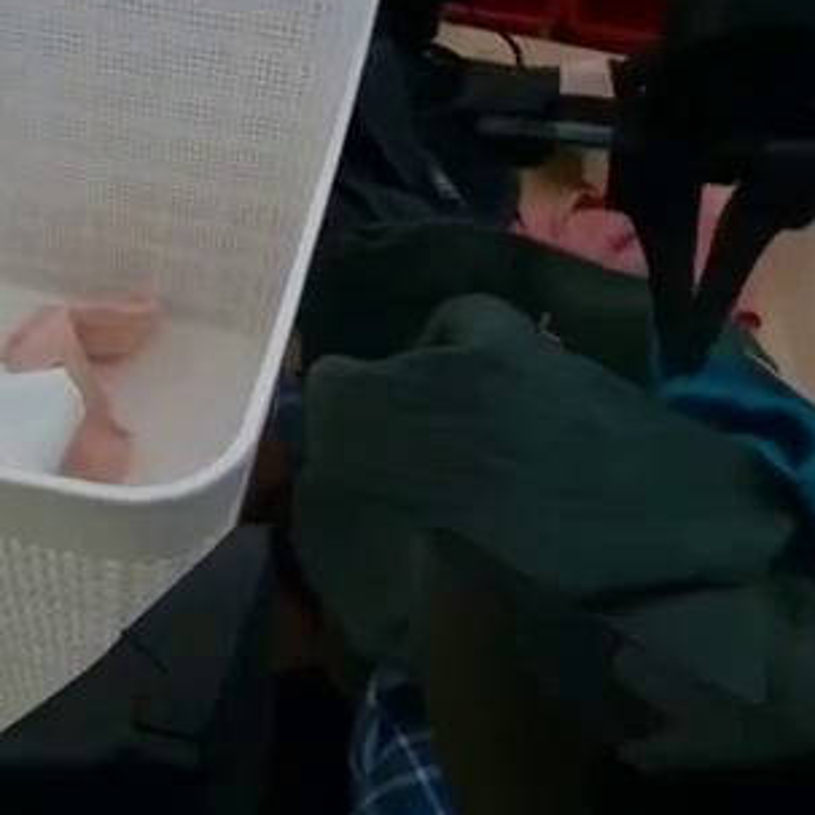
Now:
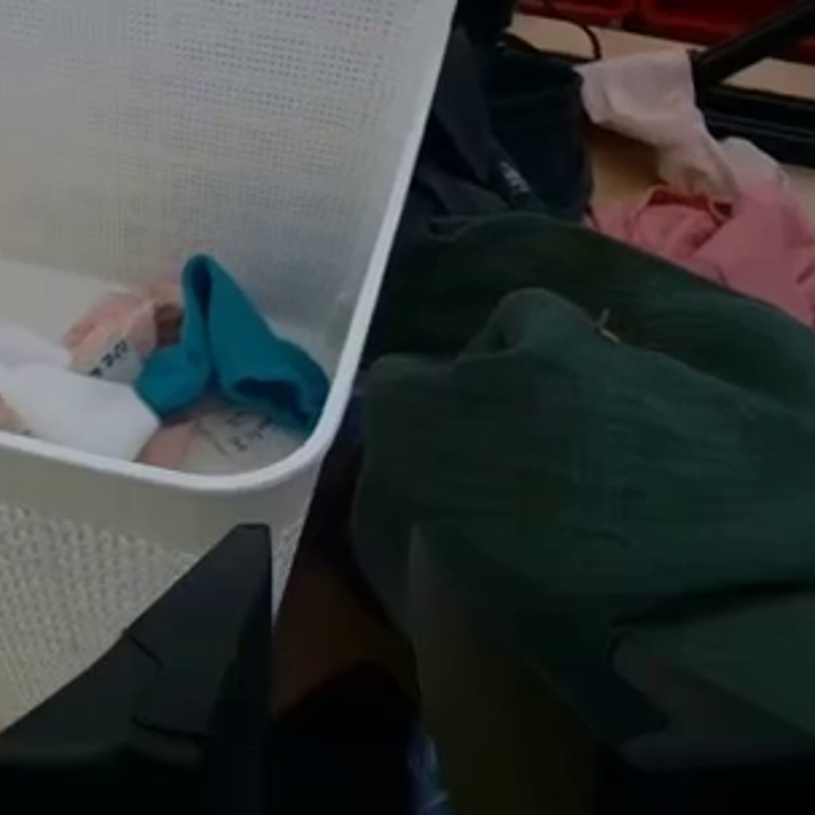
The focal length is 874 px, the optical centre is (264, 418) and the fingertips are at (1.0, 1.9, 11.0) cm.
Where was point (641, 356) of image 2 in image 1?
[578, 356]
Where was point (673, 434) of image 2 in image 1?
[607, 434]
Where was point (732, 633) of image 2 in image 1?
[654, 625]
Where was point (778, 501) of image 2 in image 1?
[694, 496]
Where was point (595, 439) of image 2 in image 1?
[536, 438]
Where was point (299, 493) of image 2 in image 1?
[224, 501]
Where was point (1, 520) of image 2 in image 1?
out of view
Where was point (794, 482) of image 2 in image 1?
[708, 477]
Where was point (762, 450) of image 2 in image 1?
[678, 446]
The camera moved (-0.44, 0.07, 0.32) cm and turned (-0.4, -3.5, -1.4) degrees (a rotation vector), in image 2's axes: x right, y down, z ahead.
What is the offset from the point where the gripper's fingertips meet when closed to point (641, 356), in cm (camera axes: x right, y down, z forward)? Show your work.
Same point in image 1: (578, 356)
Lens distortion: small
Corrected for the turn = (578, 356) rotated by (0.4, 3.5, 1.4) degrees = (641, 357)
Parallax in y = 357 − 356 = 1 px, too small to triangulate
Depth by eye ≈ 24.1 cm
Right of the camera = (x − centre x) × depth ÷ focal length = (641 − 264) × 24.1 ÷ 874 = 10.4 cm
Down from the camera = (y − centre y) × depth ÷ focal length = (356 − 418) × 24.1 ÷ 874 = -1.7 cm
Offset = (right, down, depth) − fingertips = (10.4, -1.7, 24.1) − (1.0, 1.9, 11.0) = (9.4, -3.6, 13.1) cm
Between the fingers? no
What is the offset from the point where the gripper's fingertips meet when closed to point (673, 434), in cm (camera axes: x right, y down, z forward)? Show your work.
Same point in image 1: (607, 434)
Lens distortion: small
Corrected for the turn = (607, 434) rotated by (0.4, 3.5, 1.4) degrees = (670, 437)
Parallax in x = 670 − 673 = -3 px, too small to triangulate
Depth by eye ≈ 22.9 cm
Right of the camera = (x − centre x) × depth ÷ focal length = (673 − 264) × 22.9 ÷ 874 = 10.7 cm
Down from the camera = (y − centre y) × depth ÷ focal length = (434 − 418) × 22.9 ÷ 874 = 0.4 cm
Offset = (right, down, depth) − fingertips = (10.7, 0.4, 22.9) − (1.0, 1.9, 11.0) = (9.7, -1.5, 11.9) cm
Between the fingers? no
